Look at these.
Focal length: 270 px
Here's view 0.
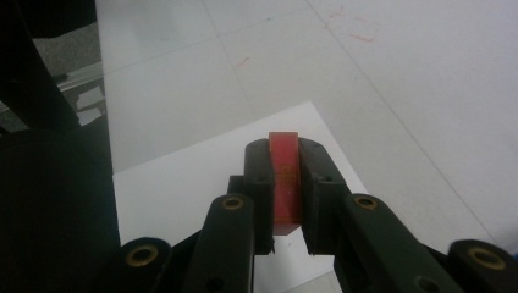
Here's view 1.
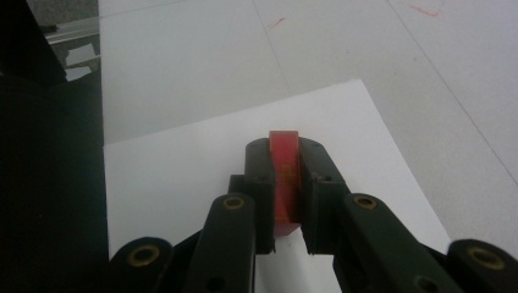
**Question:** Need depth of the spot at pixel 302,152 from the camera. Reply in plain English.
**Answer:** 9.4 cm.

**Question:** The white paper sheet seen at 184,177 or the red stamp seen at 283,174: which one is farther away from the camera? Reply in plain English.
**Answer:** That's the white paper sheet.

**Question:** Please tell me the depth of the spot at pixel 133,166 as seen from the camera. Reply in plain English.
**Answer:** Looks like 13.6 cm.

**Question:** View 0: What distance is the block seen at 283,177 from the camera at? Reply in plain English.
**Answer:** That's 9.4 cm.

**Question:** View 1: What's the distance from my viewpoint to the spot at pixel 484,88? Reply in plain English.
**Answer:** The depth is 15.6 cm.

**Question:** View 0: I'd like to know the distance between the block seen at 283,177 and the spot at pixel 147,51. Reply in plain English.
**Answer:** Somewhere around 20.5 cm.

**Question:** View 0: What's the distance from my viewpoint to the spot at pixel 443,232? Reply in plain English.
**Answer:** Its depth is about 14.7 cm.

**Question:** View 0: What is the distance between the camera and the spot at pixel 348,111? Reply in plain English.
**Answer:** About 19.0 cm.

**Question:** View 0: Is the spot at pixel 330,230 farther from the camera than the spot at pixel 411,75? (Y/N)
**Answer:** N

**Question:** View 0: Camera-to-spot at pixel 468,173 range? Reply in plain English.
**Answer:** 16.1 cm.

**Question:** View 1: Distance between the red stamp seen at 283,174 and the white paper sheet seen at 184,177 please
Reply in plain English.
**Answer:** 6.1 cm

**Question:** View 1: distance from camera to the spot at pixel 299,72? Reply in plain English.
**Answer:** It's about 16.2 cm away.

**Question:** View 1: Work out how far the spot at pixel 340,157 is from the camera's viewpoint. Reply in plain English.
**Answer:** Close to 13.7 cm.

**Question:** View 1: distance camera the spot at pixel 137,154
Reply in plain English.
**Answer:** 13.9 cm, roughly.

